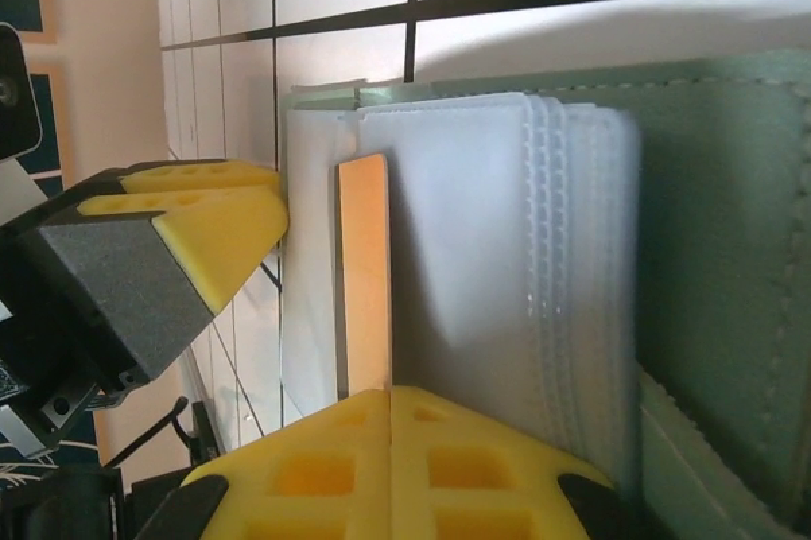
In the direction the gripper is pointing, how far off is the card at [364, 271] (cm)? about 2.4 cm
